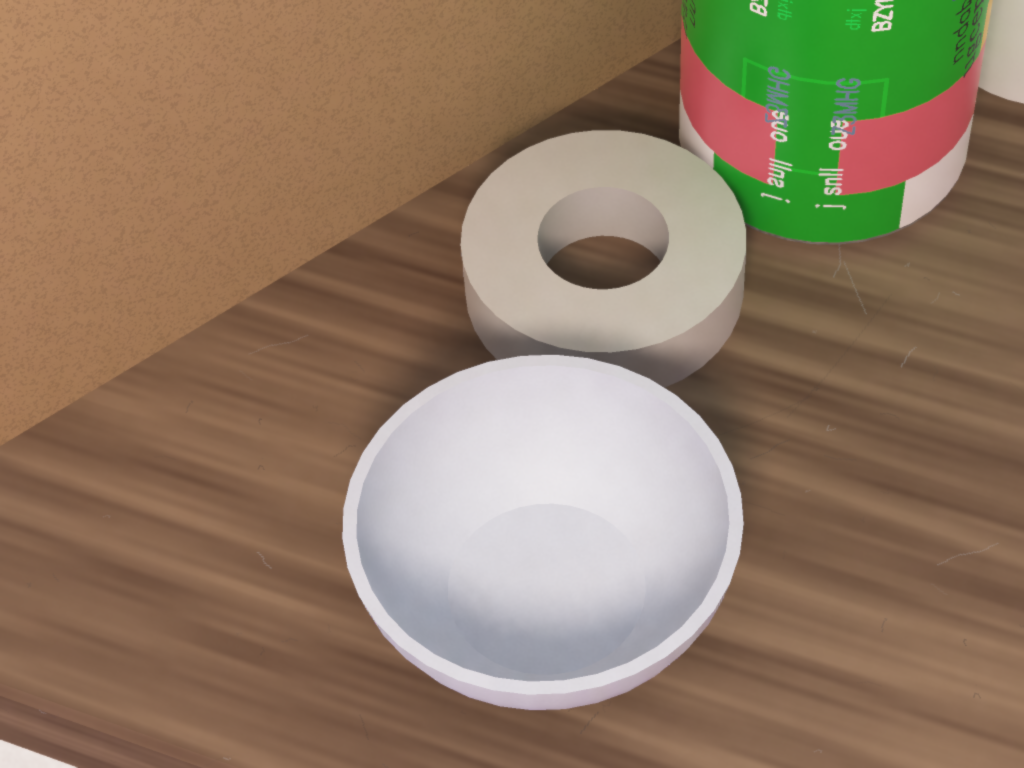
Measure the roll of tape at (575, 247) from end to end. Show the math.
Real span ~ 7.0 cm
Endpoints: (462, 228), (744, 276)
Apparent span = sqrt((744 - 462)**2 + (276 - 228)**2) = 286 px
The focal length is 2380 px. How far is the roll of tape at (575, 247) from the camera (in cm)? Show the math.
Depth = focal length * real span / apparent span = 2380 * 7.0 / 286 = 58.3 cm
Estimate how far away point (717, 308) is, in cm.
56.5
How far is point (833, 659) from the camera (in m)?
0.529
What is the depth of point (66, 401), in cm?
57.8
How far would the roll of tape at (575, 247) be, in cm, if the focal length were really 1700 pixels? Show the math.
Depth = focal length * real span / apparent span = 1700 * 7.0 / 286 = 41.6 cm
